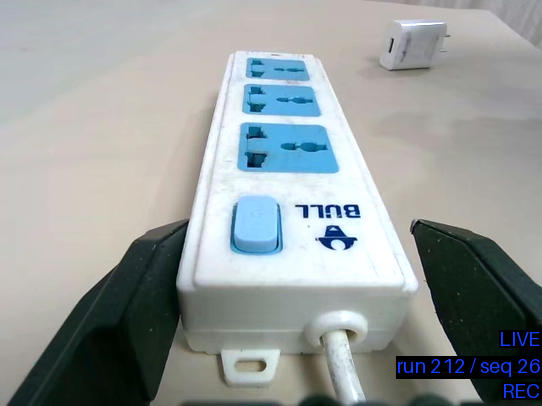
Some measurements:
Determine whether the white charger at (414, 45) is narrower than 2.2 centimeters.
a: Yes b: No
b
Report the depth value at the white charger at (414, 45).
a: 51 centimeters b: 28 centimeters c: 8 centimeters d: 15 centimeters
b
